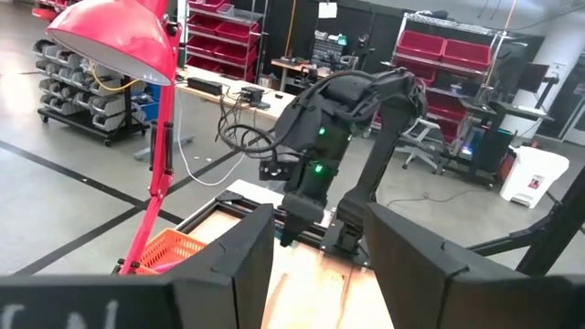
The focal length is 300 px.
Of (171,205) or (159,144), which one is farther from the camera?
(171,205)

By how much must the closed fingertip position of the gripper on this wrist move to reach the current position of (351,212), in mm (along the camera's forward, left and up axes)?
(575, -120, -86)

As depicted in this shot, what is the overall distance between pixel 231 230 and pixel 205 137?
11.520 ft

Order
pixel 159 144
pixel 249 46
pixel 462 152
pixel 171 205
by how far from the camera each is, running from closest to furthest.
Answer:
1. pixel 159 144
2. pixel 171 205
3. pixel 462 152
4. pixel 249 46

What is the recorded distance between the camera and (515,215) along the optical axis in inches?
129.12

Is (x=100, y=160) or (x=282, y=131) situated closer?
(x=282, y=131)

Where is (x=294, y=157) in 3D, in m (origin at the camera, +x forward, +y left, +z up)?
(0.452, 0.000, 0.014)

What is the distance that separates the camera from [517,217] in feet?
10.654

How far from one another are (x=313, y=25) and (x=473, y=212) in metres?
3.737

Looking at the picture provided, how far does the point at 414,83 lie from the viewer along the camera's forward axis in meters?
0.564

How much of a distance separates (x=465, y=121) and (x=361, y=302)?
407.5 centimetres

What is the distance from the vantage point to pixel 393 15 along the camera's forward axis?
4.565m

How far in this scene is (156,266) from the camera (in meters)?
0.599

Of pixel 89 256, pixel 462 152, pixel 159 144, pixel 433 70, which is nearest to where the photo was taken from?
pixel 159 144

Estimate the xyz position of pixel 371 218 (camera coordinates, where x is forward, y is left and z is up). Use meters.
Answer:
(0.098, -0.025, -0.017)

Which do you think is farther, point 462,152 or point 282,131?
point 462,152

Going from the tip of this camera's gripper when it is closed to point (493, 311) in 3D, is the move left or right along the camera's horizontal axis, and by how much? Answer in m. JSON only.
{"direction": "right", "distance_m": 0.022}

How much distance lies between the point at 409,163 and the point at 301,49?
2.651m

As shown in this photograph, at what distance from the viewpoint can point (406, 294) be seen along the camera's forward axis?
76 mm

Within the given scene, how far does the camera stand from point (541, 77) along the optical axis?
3.408 metres

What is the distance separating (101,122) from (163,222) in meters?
1.494

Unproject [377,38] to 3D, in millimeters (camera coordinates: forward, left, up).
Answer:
(4676, -1319, 2039)

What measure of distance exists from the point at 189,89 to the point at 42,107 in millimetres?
1912

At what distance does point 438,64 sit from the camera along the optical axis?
425.7cm

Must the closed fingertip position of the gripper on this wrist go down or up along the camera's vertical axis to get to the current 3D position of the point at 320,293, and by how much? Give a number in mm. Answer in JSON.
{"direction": "down", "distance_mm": 253}

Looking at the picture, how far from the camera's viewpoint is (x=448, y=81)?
4297mm

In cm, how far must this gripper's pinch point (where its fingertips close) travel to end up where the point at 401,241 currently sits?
3.7
